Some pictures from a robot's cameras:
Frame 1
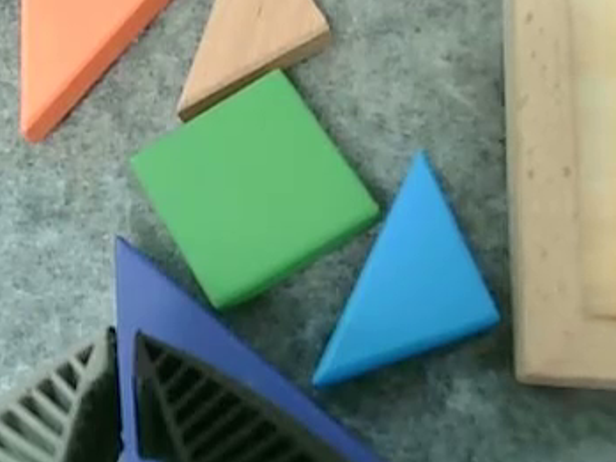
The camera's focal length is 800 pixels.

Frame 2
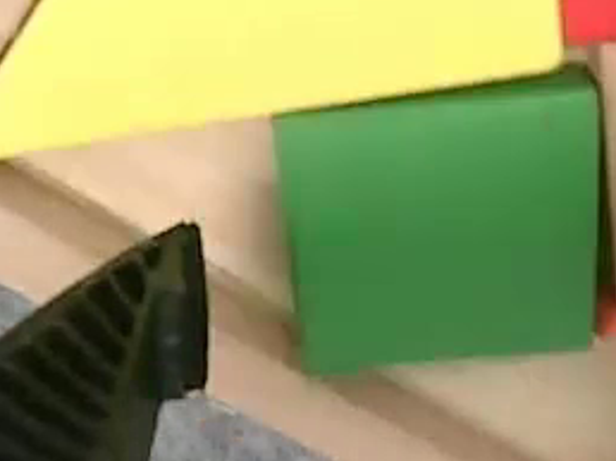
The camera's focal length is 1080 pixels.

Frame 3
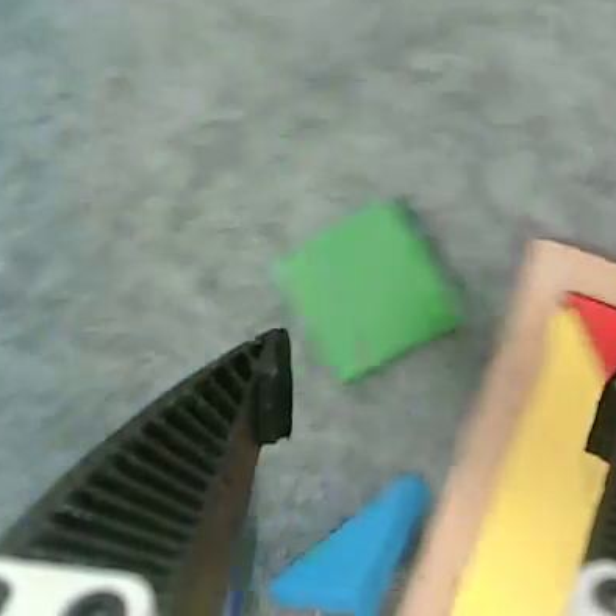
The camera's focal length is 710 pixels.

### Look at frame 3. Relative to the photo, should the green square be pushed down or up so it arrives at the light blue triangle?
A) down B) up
A

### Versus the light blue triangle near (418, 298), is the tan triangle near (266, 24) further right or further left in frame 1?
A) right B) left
B

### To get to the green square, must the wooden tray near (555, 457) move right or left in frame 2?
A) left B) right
A

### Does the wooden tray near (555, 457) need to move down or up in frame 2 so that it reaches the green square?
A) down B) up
B

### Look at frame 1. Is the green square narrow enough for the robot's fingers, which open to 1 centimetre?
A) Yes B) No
B

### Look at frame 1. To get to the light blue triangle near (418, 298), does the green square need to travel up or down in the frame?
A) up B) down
B

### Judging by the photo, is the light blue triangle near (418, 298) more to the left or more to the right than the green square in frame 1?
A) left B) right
B

